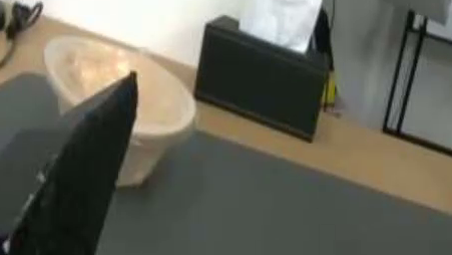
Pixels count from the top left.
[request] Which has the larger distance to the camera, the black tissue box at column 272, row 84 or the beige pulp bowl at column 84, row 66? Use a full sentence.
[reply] For the black tissue box at column 272, row 84 versus the beige pulp bowl at column 84, row 66, the deeper object is the black tissue box.
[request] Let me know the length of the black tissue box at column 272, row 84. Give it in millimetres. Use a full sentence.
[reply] The span of the black tissue box at column 272, row 84 along its longest direction is 193 millimetres.
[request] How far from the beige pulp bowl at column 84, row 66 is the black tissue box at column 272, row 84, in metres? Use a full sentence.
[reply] In the real scene, the black tissue box at column 272, row 84 and the beige pulp bowl at column 84, row 66 are separated by 0.285 metres, point to point.
